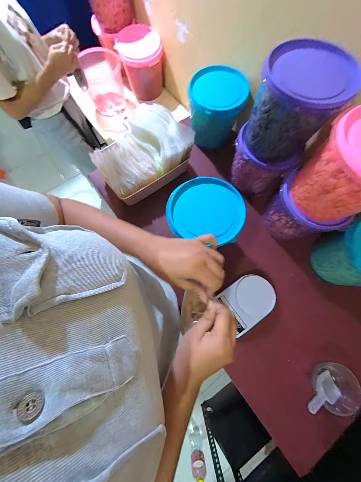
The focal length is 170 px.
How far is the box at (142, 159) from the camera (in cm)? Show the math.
Endpoints: (118, 197), (189, 127)
Physical size ≈ 37.2 cm
Size in pixels = sqrt((189 - 118)^2 + (197 - 127)^2) = 100 px
Depth = focal length * physical size / size in pixels = 170 * 37.2 / 100 = 63.2 cm
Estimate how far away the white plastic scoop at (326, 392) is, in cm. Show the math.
Endpoints: (307, 409), (340, 392)
Physical size ≈ 10.4 cm
Size in pixels = sqrt((340 - 307)^2 + (409 - 392)^2) = 37 px
Depth = focal length * physical size / size in pixels = 170 * 10.4 / 37 = 47.8 cm
